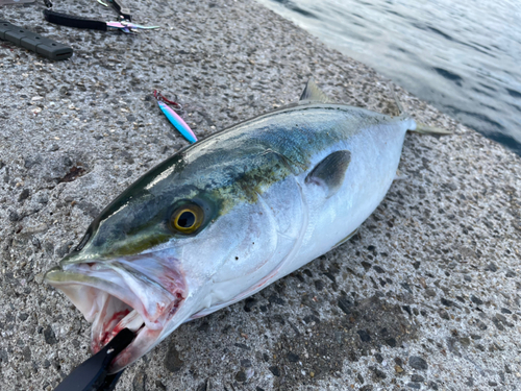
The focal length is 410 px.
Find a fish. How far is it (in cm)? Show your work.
Pixel: (229, 217)
Edges: (76, 304), (411, 117)
Size in the image = √((411 − 76)² + (304 − 117)²) = 384 px
True size ≈ 42.0 cm
Depth = focal length × true size / size in the image = 410 × 42.0 / 384 = 44.8 cm
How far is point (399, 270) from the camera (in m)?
0.643
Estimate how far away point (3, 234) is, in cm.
55.0
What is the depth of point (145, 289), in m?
0.371
